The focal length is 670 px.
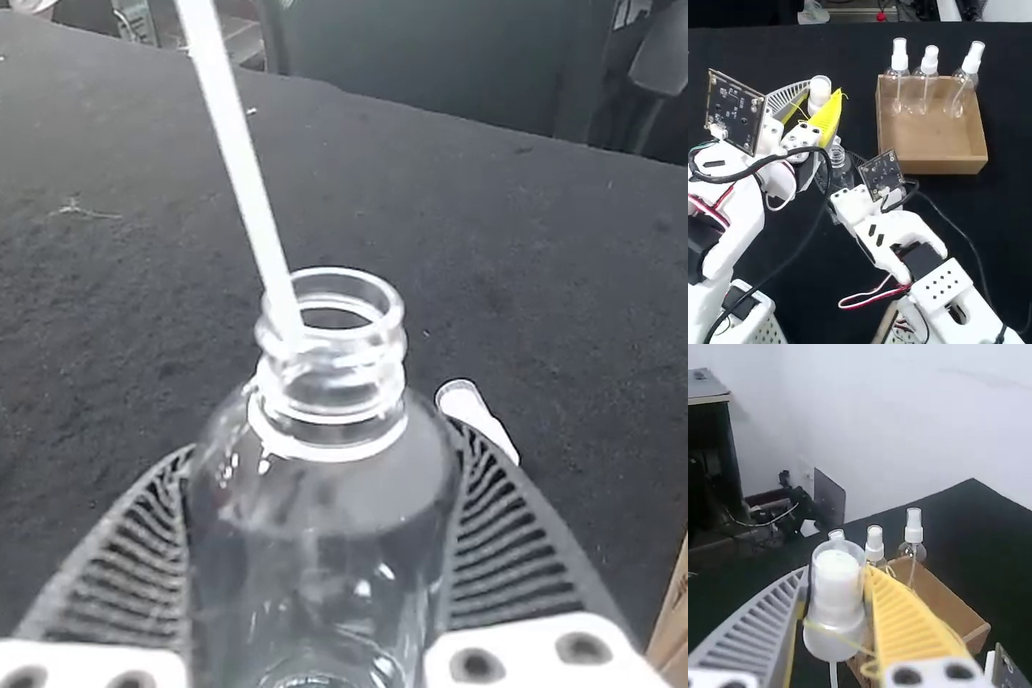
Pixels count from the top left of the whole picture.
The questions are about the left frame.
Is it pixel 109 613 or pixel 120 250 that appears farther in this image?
pixel 120 250

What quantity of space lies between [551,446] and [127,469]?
7.09 inches

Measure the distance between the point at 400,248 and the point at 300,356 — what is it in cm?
29.7

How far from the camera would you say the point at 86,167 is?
48.0cm

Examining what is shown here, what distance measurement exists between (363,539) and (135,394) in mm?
245

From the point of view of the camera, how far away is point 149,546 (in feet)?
0.331

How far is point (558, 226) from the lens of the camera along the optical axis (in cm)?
39.4

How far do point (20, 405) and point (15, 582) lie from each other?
94 millimetres

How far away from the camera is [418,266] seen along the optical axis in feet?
1.223

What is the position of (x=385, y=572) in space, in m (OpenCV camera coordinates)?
(0.006, 0.035, 0.103)

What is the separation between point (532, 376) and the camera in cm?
31.0

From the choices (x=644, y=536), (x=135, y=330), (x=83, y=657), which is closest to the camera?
(x=83, y=657)

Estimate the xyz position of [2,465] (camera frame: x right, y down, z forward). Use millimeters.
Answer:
(-151, 54, 300)

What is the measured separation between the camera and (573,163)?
44.2 centimetres

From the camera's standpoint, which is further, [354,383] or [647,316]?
[647,316]

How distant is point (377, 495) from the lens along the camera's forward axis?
10.1 cm

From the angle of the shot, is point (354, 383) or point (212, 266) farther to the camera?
point (212, 266)

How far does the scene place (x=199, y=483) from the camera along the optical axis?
0.110m

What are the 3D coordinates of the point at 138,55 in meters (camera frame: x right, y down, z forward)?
(-0.188, -0.263, 0.616)

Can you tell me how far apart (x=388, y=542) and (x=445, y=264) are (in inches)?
11.26

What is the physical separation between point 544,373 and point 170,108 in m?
0.382

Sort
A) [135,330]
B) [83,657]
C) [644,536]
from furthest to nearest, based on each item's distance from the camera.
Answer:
[135,330] → [644,536] → [83,657]

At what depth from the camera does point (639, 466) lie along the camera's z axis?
0.275 metres
